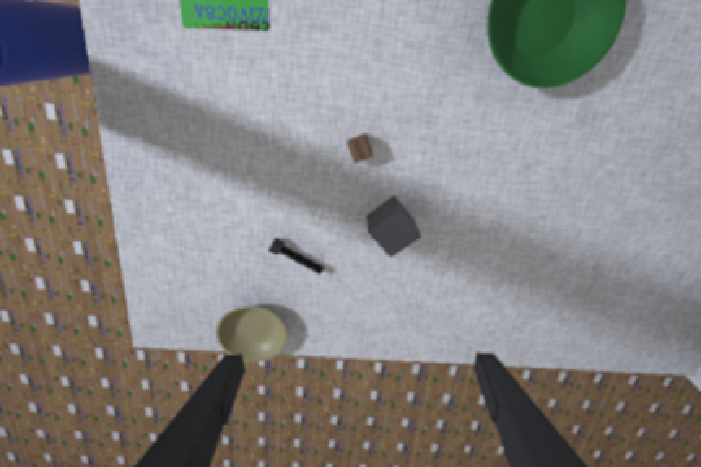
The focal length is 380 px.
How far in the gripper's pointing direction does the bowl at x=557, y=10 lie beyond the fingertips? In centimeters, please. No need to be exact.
32 cm
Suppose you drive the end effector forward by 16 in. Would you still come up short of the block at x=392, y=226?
Nope
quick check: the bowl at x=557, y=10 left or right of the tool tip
Right
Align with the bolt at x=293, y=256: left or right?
Left
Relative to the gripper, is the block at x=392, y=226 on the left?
Nope
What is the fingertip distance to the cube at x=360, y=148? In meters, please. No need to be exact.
0.30 m
